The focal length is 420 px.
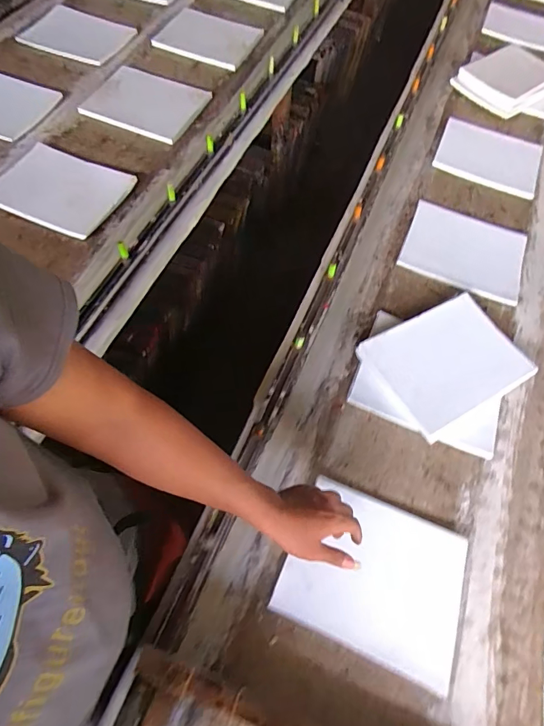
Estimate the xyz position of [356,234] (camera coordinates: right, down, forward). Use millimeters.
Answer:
(191, -287, 948)

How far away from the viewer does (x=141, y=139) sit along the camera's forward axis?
1.024m

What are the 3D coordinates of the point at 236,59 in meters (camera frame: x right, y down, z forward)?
(-0.095, -0.835, 1.178)

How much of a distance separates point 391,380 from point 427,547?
0.284m

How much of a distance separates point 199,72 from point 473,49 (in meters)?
0.857

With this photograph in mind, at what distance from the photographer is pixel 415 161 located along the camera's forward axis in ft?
3.560

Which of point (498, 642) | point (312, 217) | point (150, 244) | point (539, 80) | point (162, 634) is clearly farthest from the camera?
point (312, 217)

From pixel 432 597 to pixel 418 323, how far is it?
0.469 metres

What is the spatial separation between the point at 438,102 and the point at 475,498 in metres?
1.069

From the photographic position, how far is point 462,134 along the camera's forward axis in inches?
44.99

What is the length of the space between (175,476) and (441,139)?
112.3 cm

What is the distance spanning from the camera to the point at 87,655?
1.263ft

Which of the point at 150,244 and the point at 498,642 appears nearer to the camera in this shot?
the point at 498,642

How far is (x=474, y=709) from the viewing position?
565 mm

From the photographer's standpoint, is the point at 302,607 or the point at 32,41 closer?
the point at 302,607

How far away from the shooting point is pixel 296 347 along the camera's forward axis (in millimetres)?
776

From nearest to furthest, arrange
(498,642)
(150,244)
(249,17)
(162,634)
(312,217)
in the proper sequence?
(162,634) → (498,642) → (150,244) → (249,17) → (312,217)

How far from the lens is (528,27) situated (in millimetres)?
1337

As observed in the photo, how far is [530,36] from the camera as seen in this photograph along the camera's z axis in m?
1.307

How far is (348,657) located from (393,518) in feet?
0.673

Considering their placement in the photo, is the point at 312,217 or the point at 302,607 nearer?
the point at 302,607

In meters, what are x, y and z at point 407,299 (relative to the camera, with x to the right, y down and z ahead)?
(0.288, -0.133, 0.886)

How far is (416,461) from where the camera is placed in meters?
0.731
